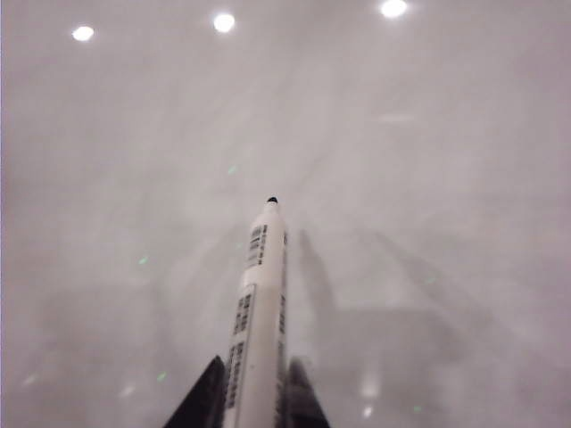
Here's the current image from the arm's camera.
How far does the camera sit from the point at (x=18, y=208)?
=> 28 cm.
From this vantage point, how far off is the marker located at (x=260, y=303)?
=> 11 cm.
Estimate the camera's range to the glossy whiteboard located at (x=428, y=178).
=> 21 cm.
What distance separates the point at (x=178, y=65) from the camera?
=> 23 cm.
